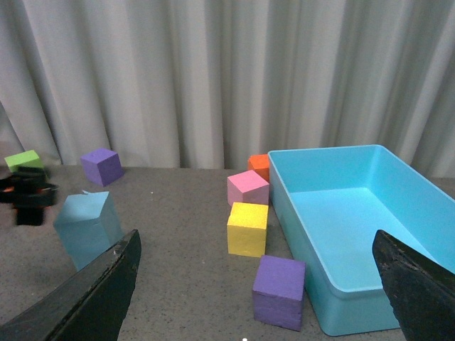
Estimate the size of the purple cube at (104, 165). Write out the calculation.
Physical size: about 7.9 cm
Edges: (85, 173), (119, 160)
Size in the image = sqrt((119 - 85)^2 + (173 - 160)^2) = 36 px
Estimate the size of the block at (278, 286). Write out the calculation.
Physical size: about 8.1 cm
Edges: (275, 325), (281, 258)
Size in the image = sqrt((281 - 275)^2 + (325 - 258)^2) = 67 px
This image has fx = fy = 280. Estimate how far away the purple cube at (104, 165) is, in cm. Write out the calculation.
Distance = focal length * physical size / size in the image = 280 * 7.9 / 36 = 61.4 cm
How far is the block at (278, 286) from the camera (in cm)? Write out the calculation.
Distance = focal length * physical size / size in the image = 280 * 8.1 / 67 = 33.9 cm
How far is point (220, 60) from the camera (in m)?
0.595
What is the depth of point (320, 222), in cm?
52.1
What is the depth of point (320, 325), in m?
0.344
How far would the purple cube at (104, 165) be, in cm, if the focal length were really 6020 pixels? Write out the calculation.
Distance = focal length * physical size / size in the image = 6020 * 7.9 / 36 = 1321.1 cm
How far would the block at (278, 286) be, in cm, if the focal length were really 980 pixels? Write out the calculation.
Distance = focal length * physical size / size in the image = 980 * 8.1 / 67 = 118.5 cm
